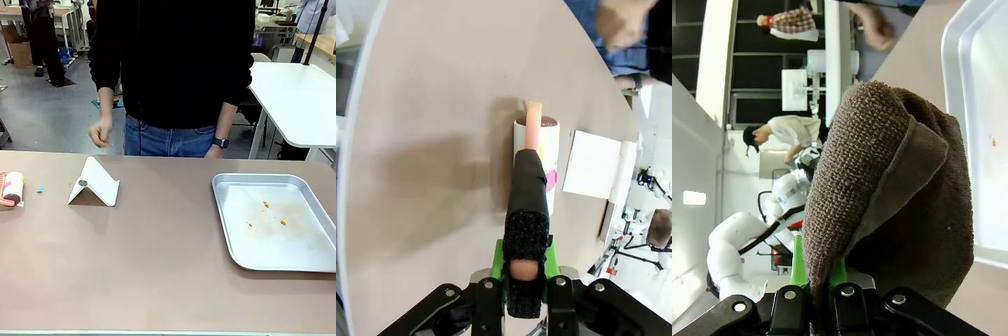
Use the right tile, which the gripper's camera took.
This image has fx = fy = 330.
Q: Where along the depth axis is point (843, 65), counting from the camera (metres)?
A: About 2.024 metres from the camera.
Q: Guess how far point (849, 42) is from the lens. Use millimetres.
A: Roughly 2068 millimetres from the viewpoint.
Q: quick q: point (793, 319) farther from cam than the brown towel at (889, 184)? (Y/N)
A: N.
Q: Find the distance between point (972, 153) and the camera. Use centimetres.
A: I'd say 48.1 centimetres.
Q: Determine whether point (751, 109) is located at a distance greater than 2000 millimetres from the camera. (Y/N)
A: Y.
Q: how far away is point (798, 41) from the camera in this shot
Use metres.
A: Somewhere near 5.749 metres.
